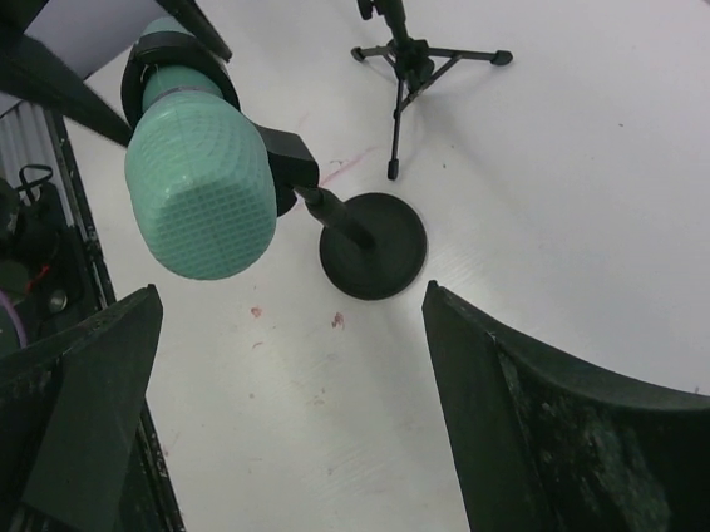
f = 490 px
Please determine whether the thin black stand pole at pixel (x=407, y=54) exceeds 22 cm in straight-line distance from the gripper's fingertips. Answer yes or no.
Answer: Yes.
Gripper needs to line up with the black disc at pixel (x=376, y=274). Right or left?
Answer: Right.
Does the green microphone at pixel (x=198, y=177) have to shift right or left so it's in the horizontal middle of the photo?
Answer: Right.
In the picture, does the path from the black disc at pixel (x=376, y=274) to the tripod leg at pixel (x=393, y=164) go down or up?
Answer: Up.
